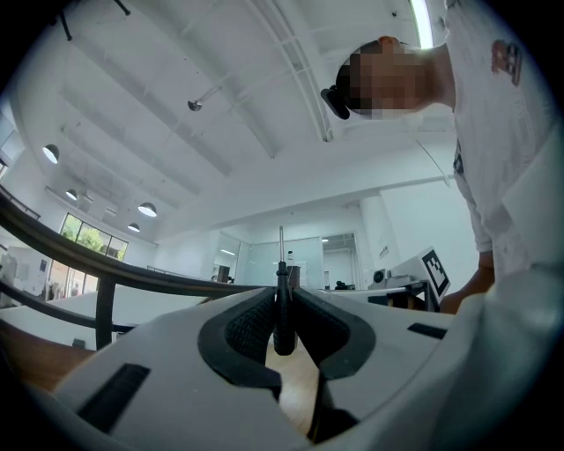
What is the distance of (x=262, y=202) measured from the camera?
2784mm

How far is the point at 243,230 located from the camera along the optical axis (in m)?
5.058

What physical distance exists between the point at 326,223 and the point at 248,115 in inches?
149.11

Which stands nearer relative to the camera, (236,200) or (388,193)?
(388,193)

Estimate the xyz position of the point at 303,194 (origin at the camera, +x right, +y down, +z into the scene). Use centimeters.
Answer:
(35.5, -56.0, 239.1)

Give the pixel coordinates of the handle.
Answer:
(284,303)

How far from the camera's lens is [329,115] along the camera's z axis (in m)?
2.136

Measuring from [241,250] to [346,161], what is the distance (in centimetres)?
442.6

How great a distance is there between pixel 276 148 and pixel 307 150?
32.65 inches

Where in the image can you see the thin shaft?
(281, 243)

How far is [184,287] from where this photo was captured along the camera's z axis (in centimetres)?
50.5

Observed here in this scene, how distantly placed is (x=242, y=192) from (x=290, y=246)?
8.171 ft

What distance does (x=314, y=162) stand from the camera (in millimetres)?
2595

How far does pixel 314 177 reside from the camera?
2.434 metres

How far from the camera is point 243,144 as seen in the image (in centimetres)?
304.6

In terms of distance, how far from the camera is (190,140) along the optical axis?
2753 mm

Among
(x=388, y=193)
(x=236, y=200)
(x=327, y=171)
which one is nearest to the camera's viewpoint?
(x=388, y=193)

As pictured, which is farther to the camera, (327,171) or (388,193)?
(327,171)

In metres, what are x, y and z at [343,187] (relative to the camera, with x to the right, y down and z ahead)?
(0.988, -0.630, 2.081)
